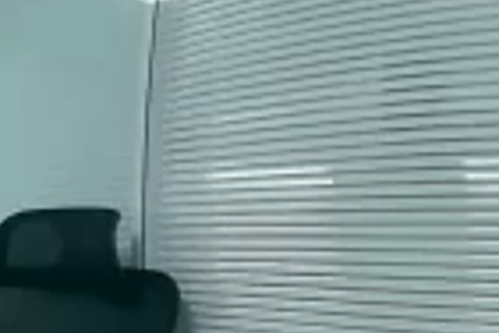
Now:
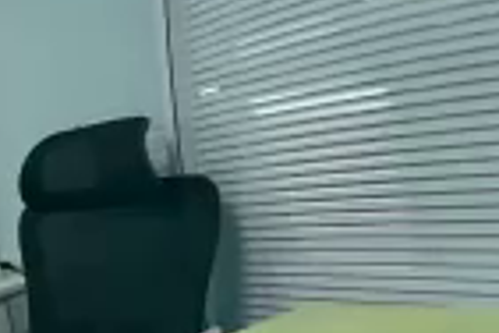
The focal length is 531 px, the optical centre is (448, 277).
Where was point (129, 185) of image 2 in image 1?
[91, 270]
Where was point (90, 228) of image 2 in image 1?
[47, 307]
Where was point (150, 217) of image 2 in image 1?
[108, 305]
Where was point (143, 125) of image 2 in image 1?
[115, 217]
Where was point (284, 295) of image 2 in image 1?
out of view
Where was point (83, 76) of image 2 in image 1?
[54, 153]
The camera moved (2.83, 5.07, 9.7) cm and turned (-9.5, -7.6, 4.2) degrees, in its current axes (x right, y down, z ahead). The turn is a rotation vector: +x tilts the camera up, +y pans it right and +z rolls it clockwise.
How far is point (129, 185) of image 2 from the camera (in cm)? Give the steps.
Same point in image 1: (91, 270)
Lens distortion: too large to triangulate
Estimated depth ≈ 90.8 cm
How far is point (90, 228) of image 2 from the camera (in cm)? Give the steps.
Same point in image 1: (47, 307)
Lens distortion: too large to triangulate
Estimated depth ≈ 93.3 cm
